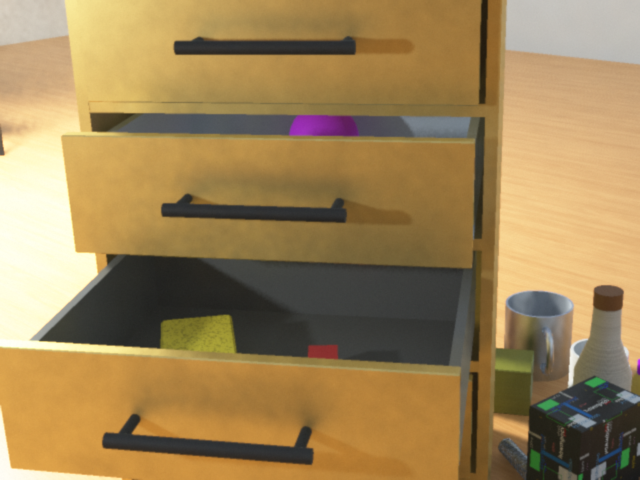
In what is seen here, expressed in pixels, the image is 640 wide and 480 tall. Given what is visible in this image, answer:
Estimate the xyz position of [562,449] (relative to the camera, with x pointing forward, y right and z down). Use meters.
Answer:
(0.927, 0.226, 0.195)

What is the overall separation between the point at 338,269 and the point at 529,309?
51.8 centimetres

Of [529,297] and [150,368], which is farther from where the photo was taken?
[529,297]

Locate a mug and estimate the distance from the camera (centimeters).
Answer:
[541, 330], 129.8 centimeters

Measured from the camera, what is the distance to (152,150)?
78.2 cm

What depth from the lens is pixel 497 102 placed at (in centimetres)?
78.8

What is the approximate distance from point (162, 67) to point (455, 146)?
0.26m

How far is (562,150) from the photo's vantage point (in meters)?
2.39

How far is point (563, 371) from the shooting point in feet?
4.36

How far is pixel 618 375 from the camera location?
1.03 m

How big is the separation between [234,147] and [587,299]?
95.2 cm

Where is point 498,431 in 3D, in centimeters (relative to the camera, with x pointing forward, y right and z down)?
(121.0, 21.7, 23.3)

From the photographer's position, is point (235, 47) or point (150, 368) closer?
point (150, 368)

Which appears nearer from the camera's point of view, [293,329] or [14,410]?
[14,410]

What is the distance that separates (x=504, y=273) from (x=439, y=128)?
27.45 inches

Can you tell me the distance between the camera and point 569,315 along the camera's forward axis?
130.6 cm

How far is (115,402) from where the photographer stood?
0.69 m

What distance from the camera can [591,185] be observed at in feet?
6.96
